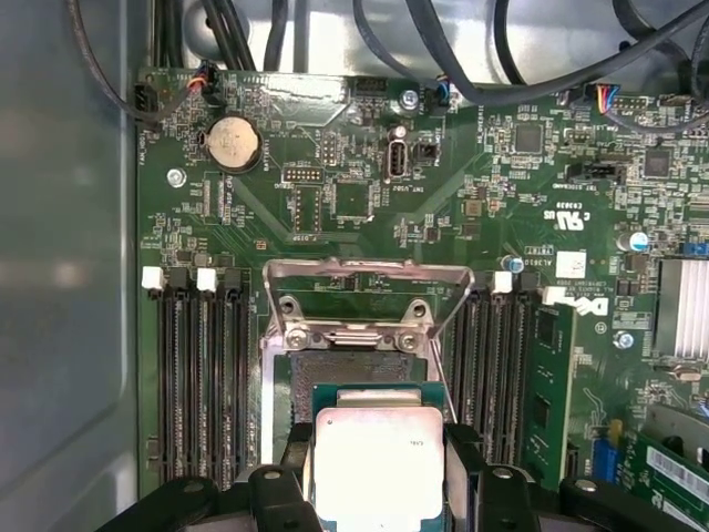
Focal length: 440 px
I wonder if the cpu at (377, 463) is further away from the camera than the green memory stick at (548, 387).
no

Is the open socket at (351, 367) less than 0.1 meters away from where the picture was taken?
no

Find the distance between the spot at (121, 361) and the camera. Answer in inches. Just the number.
7.0

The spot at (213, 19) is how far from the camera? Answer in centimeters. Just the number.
18.6

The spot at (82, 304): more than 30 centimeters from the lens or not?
no

